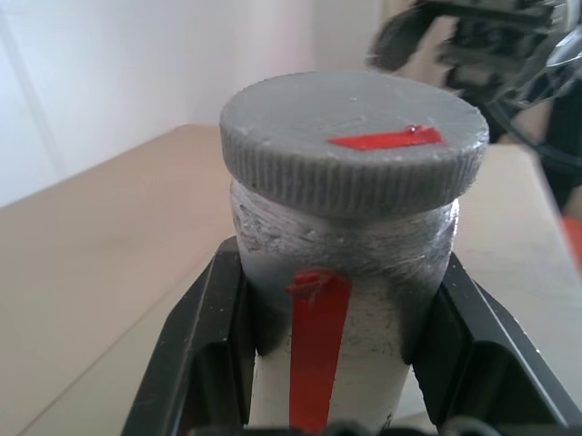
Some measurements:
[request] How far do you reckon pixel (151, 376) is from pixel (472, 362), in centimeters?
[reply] 5.4 centimeters
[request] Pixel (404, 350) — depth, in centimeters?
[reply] 7.3 centimeters
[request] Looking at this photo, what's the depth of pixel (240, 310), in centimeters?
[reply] 6.5 centimeters
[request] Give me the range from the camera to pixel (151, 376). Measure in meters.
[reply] 0.058 meters
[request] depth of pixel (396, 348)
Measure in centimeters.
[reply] 7.1 centimeters
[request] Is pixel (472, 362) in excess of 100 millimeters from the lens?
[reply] no
